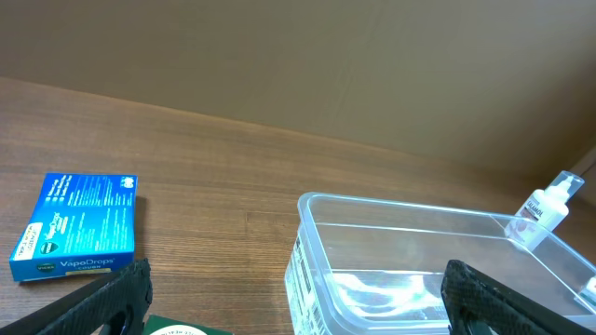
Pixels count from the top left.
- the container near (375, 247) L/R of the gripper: right
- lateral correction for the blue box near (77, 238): left
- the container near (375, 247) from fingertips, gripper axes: 8.7 cm to the right, 15.6 cm down, 19.5 cm forward
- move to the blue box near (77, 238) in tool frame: 18.2 cm to the left, 8.9 cm down, 12.5 cm forward
